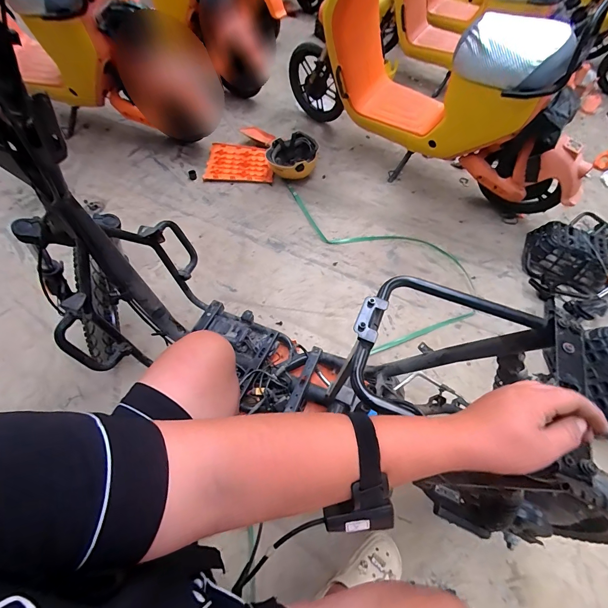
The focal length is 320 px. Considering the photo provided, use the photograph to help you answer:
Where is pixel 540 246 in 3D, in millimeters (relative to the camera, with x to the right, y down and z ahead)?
(995, -242, 1352)

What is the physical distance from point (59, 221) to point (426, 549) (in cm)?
108.5

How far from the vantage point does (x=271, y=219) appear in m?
1.407

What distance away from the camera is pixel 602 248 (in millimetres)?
1344

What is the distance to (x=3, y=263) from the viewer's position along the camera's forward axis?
1101 millimetres

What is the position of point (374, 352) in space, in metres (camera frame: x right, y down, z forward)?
(0.251, 0.173, 1.137)

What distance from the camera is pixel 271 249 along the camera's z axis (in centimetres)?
131.2

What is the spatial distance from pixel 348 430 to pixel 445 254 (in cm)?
127.1

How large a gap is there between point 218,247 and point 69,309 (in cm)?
75.0

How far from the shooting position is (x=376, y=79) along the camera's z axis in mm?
1637

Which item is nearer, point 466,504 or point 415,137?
point 466,504

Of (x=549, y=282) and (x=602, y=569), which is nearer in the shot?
(x=602, y=569)

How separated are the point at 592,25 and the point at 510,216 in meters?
0.766

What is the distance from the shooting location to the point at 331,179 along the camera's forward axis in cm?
159.5

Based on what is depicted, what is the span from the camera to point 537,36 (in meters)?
1.076

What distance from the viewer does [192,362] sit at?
52.9 cm

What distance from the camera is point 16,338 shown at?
3.286ft

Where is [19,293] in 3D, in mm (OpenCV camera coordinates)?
(-917, -35, 1036)

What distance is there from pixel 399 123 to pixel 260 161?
0.683 metres

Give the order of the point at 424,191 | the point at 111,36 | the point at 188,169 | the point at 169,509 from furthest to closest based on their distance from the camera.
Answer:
the point at 424,191 > the point at 188,169 > the point at 111,36 > the point at 169,509

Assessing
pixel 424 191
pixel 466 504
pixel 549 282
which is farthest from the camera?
pixel 424 191

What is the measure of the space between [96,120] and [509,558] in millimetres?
2253
